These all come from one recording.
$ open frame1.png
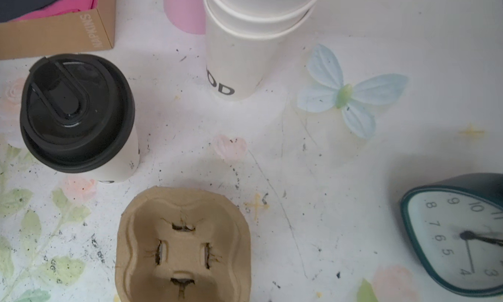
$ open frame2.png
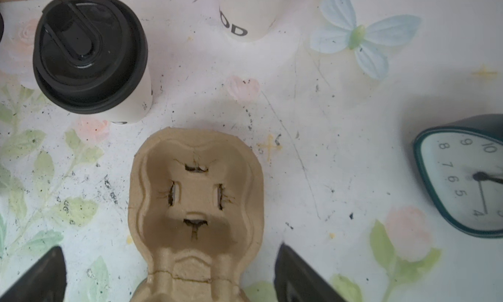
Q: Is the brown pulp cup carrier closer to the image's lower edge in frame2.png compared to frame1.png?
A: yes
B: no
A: B
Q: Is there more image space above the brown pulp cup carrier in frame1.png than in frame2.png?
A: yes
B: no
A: A
